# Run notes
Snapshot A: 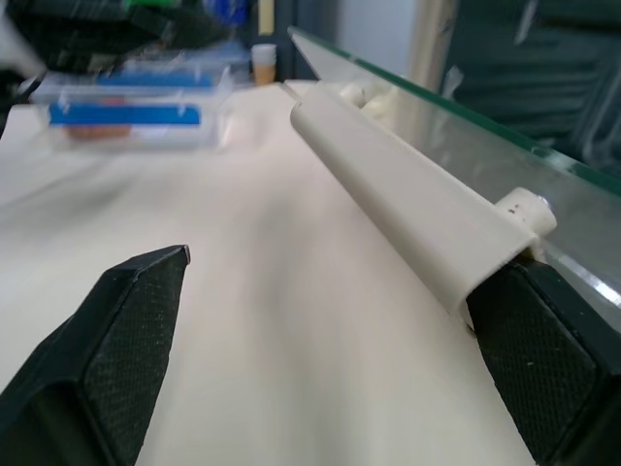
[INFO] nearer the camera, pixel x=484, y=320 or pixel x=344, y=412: pixel x=484, y=320
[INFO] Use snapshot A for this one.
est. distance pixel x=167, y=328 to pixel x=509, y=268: 7 cm
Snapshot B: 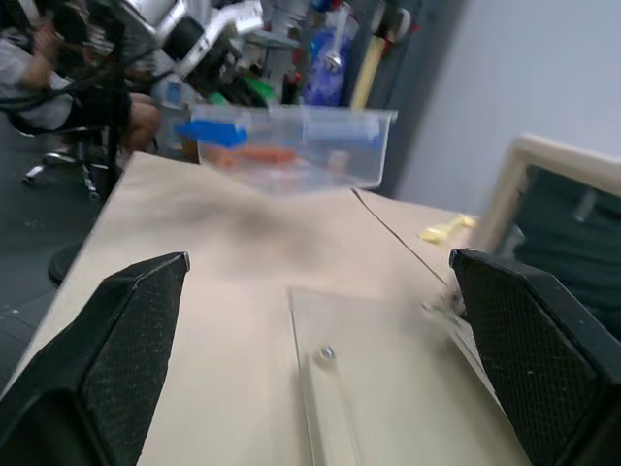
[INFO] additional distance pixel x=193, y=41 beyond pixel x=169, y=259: 25 cm
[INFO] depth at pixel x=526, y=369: 7 cm
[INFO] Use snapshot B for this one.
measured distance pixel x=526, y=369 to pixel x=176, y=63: 37 cm
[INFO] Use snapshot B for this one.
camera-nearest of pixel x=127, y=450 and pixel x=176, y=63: pixel x=127, y=450
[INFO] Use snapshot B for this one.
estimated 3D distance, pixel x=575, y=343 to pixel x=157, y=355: 8 cm
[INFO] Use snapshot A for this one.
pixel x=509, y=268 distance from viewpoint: 7 cm
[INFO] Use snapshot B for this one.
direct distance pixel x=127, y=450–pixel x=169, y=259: 4 cm
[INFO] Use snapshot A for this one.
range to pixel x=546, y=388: 6 cm
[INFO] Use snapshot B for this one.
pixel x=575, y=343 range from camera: 6 cm
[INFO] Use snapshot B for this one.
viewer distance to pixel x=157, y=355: 8 cm
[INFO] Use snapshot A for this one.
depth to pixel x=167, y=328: 9 cm
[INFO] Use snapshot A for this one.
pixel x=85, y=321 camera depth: 6 cm
